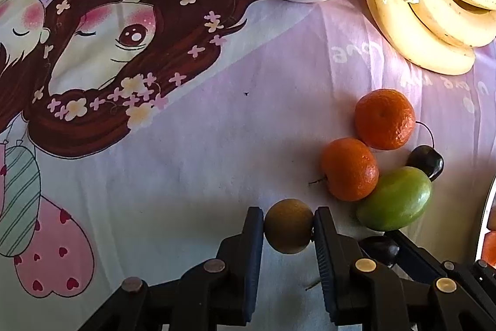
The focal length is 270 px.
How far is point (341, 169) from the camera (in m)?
0.14
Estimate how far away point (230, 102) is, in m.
0.16
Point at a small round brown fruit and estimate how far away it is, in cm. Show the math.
Position in the image: (287, 220)
Endpoints: (285, 254), (290, 198)
Size in pixels = sqrt((290 - 285)**2 + (254 - 198)**2) = 56 px
True size ~ 2.7 cm
Distance from the camera = focal length * true size / size in pixels = 270 * 2.7 / 56 = 13.0 cm
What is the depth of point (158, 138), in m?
0.14
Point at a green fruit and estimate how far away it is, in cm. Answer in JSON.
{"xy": [400, 198], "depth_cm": 14.3}
